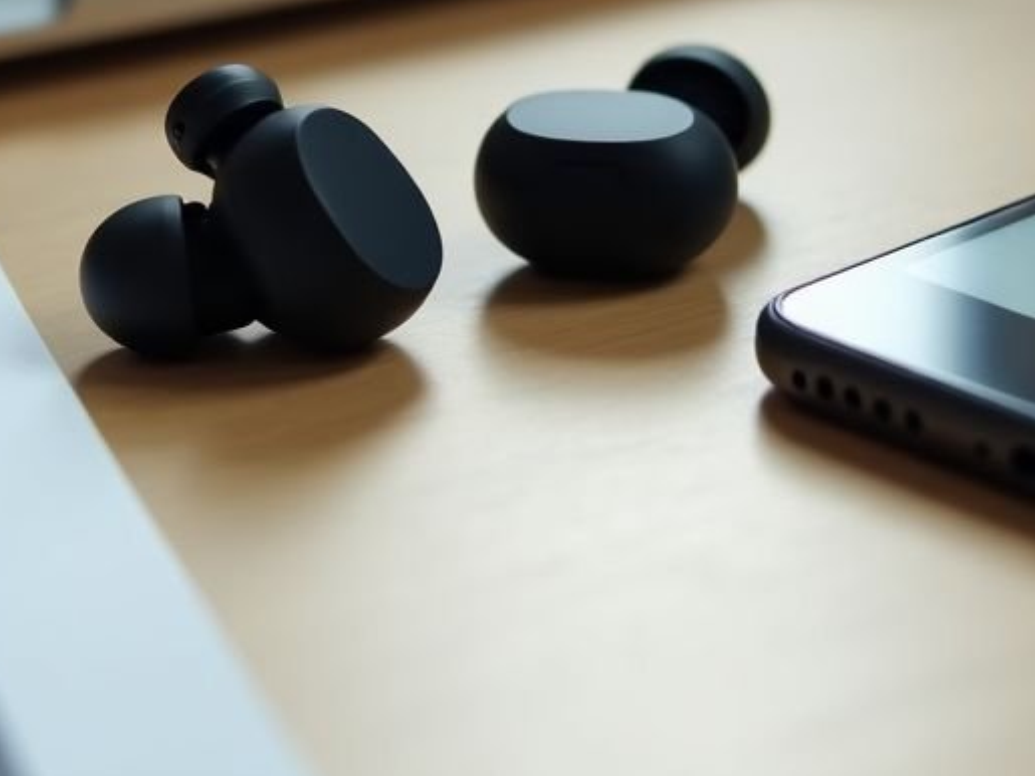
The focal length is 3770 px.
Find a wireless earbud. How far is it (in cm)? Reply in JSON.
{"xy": [264, 230], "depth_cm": 35.0}
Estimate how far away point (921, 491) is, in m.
0.337
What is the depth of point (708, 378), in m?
0.355
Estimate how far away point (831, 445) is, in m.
0.344
